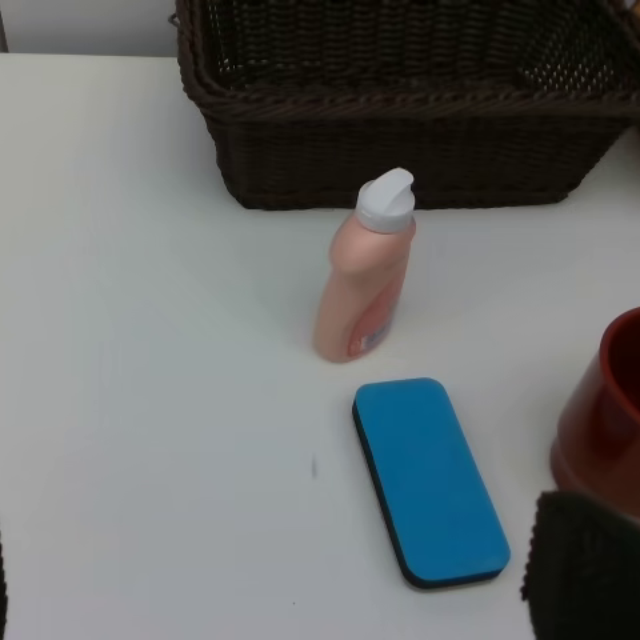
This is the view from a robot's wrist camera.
distance left right from fingers to the cup at pixel x=615, y=415? A rough figure will do.
Answer:
16 cm right
How far must the end effector move forward until its tips are level with the dark basket at pixel x=408, y=120? A rough figure will do.
Answer:
Around 39 cm
sideways move needed to align with the dark basket at pixel x=408, y=120? A rough figure will do.
Answer:
10 cm right
Is the eraser at pixel x=428, y=482 to the gripper's left or to its right?
Answer:
Right
